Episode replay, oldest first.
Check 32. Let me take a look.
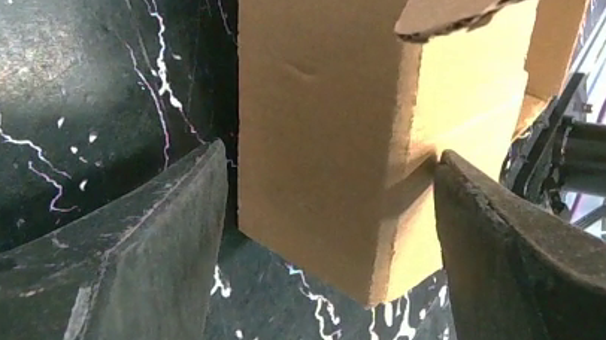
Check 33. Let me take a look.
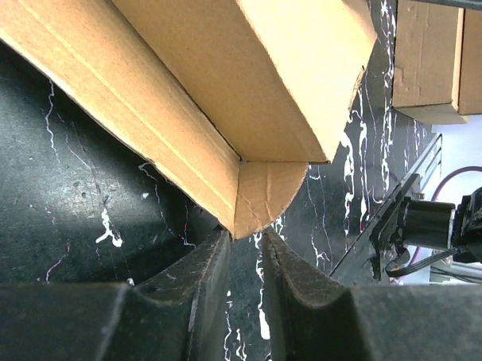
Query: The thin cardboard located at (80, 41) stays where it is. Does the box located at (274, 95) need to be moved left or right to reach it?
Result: left
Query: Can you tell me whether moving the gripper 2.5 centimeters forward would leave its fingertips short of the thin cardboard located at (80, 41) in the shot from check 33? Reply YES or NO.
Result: NO
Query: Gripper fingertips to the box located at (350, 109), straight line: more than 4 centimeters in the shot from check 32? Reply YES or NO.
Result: NO
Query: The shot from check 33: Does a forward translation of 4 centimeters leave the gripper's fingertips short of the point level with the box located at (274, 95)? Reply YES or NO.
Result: NO
